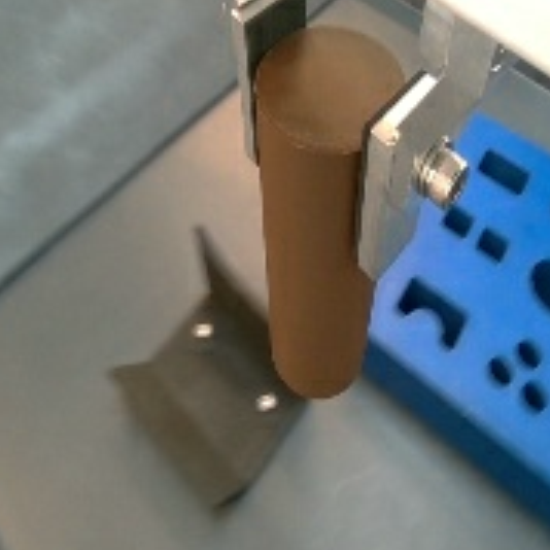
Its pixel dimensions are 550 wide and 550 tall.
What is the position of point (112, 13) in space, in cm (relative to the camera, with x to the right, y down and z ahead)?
(-17.0, -20.6, 51.7)

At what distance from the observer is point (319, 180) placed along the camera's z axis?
118mm

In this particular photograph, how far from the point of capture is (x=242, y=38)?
4.99 inches

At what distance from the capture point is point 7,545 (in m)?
0.36

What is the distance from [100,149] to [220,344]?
8.40 inches

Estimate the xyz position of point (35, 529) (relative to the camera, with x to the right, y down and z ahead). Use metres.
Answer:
(-0.179, 0.143, 0.368)

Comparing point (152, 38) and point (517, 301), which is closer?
point (517, 301)

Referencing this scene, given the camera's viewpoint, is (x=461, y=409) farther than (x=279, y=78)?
Yes

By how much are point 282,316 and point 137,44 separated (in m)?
0.44

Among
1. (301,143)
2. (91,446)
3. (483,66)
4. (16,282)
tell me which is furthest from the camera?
(16,282)

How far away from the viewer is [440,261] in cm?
39.6

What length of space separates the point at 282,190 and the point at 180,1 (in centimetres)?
48.8

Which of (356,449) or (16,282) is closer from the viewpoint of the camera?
(356,449)

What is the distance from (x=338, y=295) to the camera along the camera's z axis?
0.15 metres

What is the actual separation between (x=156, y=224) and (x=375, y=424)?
10.29 inches

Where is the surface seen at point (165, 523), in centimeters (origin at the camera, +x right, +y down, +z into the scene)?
(-8.2, 14.0, 36.4)

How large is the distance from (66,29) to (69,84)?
42 millimetres

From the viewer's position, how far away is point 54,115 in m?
0.49

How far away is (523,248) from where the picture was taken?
1.303 feet

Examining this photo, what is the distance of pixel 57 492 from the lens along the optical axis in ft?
1.24

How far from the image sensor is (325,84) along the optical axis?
12.4 cm

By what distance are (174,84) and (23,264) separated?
0.21m

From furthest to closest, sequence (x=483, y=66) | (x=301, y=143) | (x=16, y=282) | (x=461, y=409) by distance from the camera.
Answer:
(x=16, y=282), (x=461, y=409), (x=301, y=143), (x=483, y=66)
